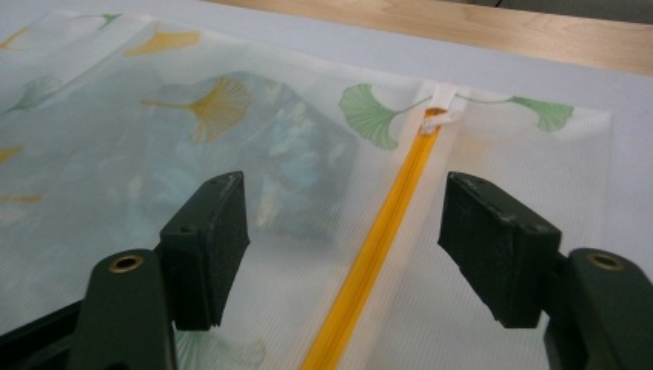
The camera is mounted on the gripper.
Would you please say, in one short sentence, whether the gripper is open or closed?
The gripper is open.
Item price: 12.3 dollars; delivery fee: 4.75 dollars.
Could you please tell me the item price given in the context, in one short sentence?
The item price is 12.3 dollars.
How far does the spot at (162,269) lie from the point of view of this shot? (Unit: inches)
2.6
Let me know the depth of the orange zipper at pixel (381,238). (Unit: inches)
6.0
Taking the spot at (345,190) as the reference, how far behind it is the spot at (498,36) in depth? (Unit: inches)
3.8
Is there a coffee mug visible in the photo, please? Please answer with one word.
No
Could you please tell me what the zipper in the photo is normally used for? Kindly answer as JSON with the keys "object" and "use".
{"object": "zipper", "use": "opening and closing a bag"}
